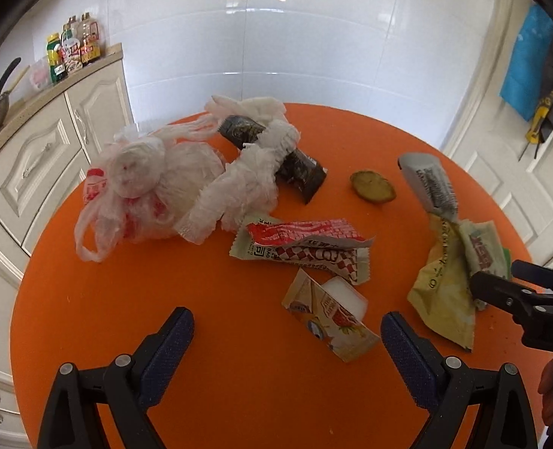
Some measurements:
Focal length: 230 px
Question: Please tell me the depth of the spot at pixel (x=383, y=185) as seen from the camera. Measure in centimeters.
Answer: 27.5cm.

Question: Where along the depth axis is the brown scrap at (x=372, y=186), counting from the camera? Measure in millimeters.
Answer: 272mm.

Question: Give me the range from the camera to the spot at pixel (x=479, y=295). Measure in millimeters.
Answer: 144mm.

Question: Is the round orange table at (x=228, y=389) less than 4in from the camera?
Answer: No.

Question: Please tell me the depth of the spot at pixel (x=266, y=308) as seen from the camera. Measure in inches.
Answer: 7.2in.

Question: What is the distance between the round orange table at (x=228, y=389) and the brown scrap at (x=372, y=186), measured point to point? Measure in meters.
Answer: 0.260m.

